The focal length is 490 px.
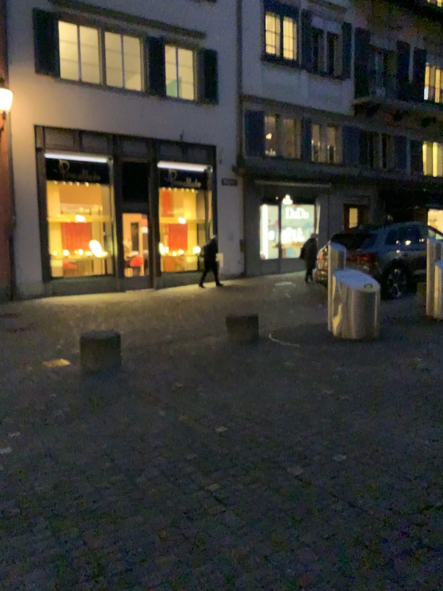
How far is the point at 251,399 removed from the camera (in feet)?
14.3

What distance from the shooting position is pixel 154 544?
2254mm

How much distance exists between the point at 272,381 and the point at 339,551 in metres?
2.72

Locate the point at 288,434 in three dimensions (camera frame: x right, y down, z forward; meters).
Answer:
(0.48, 1.03, 3.51)

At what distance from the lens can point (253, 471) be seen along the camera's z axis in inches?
117

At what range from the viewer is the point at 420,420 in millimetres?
3584

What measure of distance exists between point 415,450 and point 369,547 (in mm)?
1083

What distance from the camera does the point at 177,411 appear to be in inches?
163

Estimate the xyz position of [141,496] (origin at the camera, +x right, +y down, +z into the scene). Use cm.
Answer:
(-44, 113, 271)

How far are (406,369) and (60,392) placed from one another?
3427mm

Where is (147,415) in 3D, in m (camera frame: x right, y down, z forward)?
(-0.60, 1.04, 4.07)

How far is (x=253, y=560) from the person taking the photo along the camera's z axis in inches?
83.1

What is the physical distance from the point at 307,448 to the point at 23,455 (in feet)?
6.26

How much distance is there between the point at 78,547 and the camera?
226 centimetres

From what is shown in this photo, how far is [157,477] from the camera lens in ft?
9.59

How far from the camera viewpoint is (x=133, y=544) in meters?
2.26
